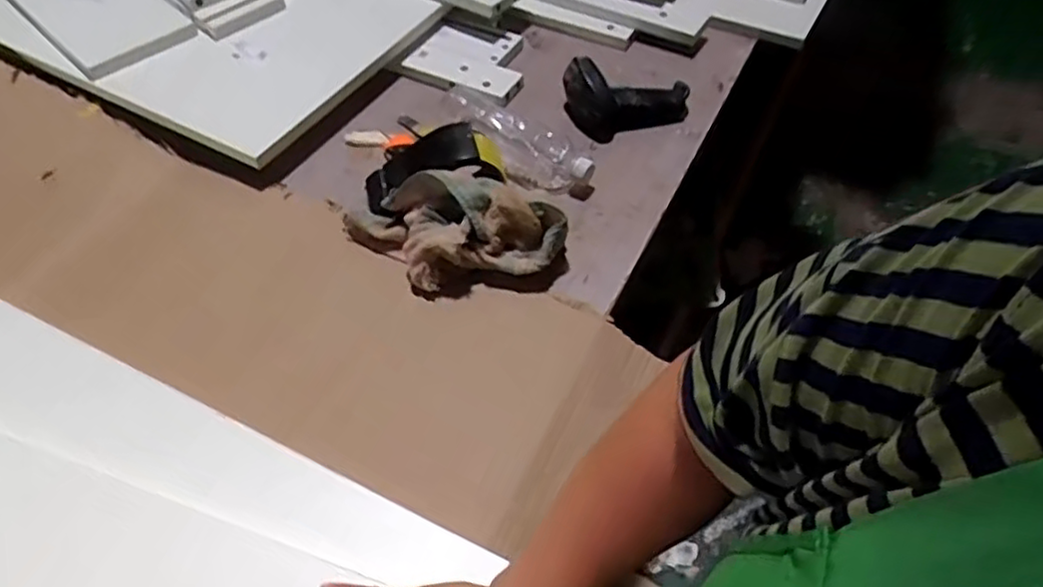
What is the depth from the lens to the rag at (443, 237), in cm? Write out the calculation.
Edge pixels: (362, 243), (556, 206)
True span parallel to the image plane ≈ 20.8 cm
Span in the image = sqrt((556 - 362)^2 + (243 - 206)^2) = 197 px
Focal length ≈ 690 px
Distance from the camera = focal length * true span / span in the image = 690 * 20.8 / 197 = 72.9 cm
